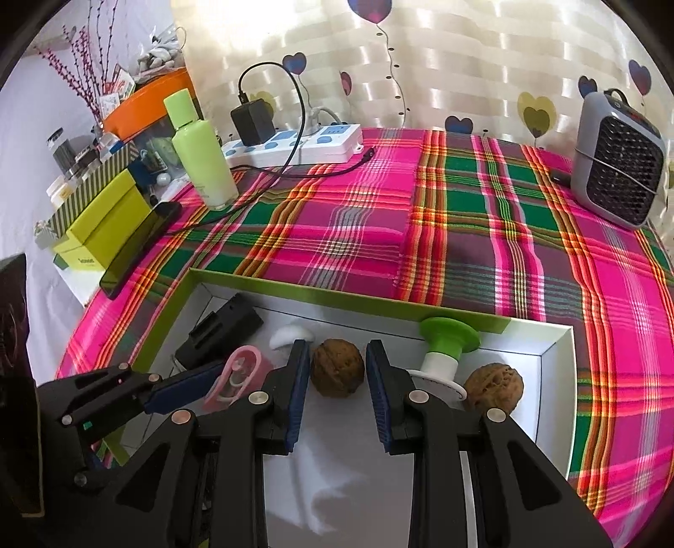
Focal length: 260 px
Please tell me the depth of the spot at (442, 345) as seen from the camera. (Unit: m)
0.108 meters
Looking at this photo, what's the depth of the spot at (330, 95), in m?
0.360 meters
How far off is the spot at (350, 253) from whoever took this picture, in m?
0.192 meters
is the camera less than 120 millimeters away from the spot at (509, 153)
no
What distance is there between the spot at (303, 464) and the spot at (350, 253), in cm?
14.5 centimeters
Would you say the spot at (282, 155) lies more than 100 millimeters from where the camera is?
yes
